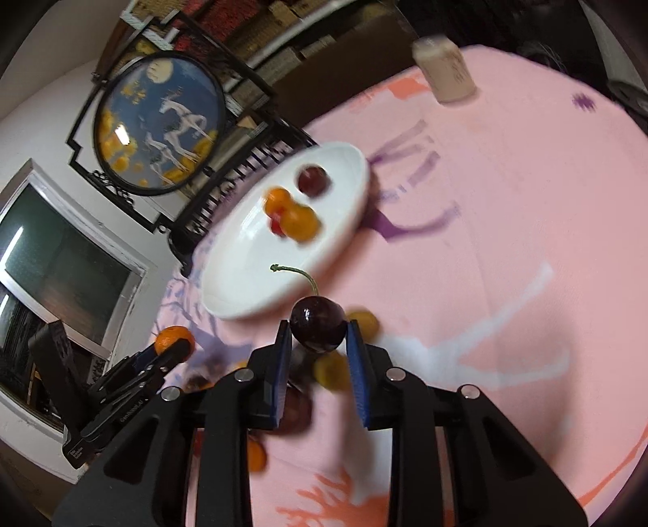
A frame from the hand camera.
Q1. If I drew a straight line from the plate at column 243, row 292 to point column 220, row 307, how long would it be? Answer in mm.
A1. 36 mm

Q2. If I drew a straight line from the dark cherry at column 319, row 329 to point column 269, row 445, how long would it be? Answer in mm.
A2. 123 mm

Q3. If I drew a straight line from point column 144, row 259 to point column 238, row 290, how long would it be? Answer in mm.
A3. 1251 mm

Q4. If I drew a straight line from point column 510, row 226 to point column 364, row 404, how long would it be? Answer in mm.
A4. 144 mm

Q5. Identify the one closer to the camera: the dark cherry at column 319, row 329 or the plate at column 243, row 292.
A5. The dark cherry

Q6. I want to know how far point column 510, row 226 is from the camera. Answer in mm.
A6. 129 mm

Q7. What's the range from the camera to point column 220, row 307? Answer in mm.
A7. 255 mm

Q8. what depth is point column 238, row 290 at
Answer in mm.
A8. 289 mm

